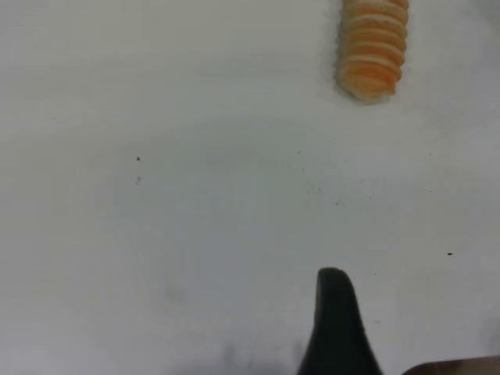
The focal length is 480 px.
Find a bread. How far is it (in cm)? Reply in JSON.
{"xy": [373, 48], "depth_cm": 44.7}
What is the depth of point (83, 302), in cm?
41.5
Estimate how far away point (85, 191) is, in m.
0.45
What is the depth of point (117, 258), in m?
0.43
